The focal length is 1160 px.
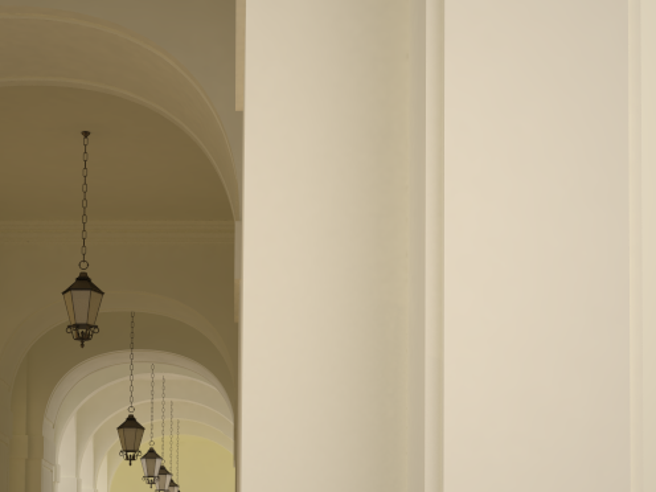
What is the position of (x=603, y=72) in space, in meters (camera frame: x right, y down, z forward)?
(0.82, -0.50, 3.83)

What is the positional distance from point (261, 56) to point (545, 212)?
115cm

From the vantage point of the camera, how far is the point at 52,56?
9851 mm

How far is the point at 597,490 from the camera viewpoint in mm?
3483

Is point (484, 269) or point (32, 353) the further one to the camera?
point (32, 353)

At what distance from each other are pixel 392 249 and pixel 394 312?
0.71 ft

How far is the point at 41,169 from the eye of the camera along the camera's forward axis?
49.8 feet

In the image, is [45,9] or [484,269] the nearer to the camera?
[484,269]

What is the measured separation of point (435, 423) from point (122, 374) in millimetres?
23700

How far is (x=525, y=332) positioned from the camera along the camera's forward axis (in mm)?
3597

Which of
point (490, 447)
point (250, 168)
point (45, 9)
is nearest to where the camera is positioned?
point (490, 447)

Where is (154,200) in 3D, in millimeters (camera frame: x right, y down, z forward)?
(-2401, -633, 16438)

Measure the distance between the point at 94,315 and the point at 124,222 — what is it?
3997 mm

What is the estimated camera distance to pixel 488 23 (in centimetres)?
385

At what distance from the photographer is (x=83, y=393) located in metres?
26.4

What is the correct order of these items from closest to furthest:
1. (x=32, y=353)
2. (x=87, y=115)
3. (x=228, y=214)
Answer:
(x=87, y=115) < (x=228, y=214) < (x=32, y=353)

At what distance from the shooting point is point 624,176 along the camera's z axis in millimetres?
3750

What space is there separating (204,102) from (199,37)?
46 centimetres

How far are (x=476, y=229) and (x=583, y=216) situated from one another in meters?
0.32

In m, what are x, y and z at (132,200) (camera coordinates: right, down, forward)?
(-2.69, -0.64, 16.42)

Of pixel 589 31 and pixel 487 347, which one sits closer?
pixel 487 347

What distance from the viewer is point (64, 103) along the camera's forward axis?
1325cm

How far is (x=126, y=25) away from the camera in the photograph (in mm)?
9082
